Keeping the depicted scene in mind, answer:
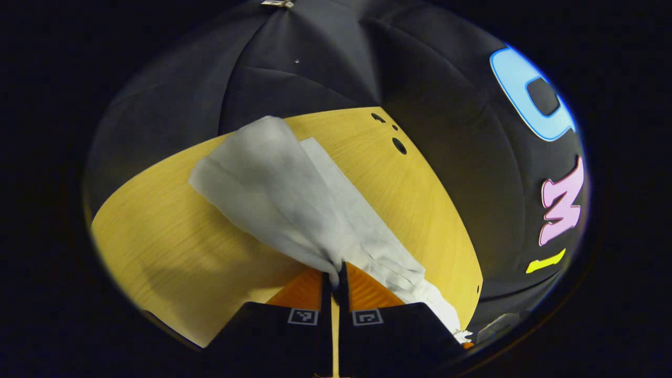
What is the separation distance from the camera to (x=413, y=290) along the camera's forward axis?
0.184 m

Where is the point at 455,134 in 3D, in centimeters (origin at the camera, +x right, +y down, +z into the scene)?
(32.8, -17.9, 35.0)

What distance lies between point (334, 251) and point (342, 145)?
169mm

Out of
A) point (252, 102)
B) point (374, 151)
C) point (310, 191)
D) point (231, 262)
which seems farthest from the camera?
point (252, 102)

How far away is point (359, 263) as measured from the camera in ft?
0.501

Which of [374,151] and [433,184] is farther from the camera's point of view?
[433,184]

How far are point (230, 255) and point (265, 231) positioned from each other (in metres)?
0.036

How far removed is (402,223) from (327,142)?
0.178m

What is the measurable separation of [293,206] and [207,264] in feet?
0.293

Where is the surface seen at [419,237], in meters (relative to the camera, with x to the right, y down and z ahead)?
(0.146, 0.089, 0.258)

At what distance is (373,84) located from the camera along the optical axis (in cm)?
39.6

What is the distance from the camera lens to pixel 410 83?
0.335 m

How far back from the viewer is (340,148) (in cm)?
22.9

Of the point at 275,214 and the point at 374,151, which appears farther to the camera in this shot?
the point at 374,151

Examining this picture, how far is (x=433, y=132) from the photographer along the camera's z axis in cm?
39.7

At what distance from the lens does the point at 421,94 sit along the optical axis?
0.340 meters

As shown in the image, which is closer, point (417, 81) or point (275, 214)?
point (275, 214)

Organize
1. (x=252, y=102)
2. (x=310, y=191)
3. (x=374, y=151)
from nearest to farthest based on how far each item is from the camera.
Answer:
(x=310, y=191) < (x=374, y=151) < (x=252, y=102)

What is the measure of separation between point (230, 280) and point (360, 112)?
395 mm

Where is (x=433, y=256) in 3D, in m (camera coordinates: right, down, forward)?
(0.191, 0.143, 0.264)

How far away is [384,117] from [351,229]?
1.341 ft

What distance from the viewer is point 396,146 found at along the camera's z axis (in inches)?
14.27

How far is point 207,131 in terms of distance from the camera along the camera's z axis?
0.393 metres
